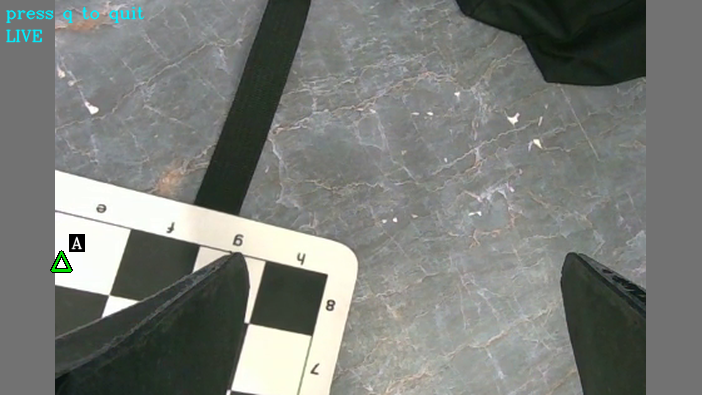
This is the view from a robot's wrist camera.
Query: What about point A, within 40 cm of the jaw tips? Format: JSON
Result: {"value": true}
